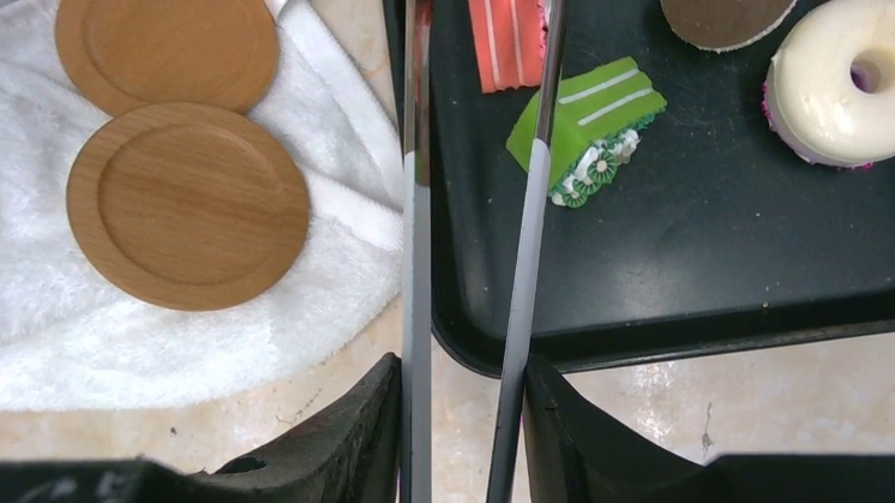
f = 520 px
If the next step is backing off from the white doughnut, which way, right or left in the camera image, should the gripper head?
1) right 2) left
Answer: 2)
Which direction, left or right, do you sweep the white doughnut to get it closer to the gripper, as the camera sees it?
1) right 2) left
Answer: 2)
